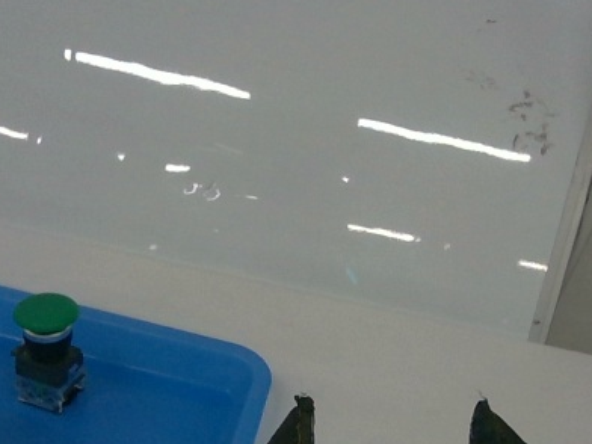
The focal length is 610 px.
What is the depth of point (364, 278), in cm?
63.1
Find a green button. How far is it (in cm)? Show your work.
Pixel: (44, 314)
Endpoints: (14, 314), (77, 314)
Size in pixels = 77 - 14 = 63 px
Actual size ≈ 3.8 cm
Depth = focal length * actual size / size in pixels = 610 * 3.8 / 63 = 36.8 cm
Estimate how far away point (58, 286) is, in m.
0.537
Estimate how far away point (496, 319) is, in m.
0.643
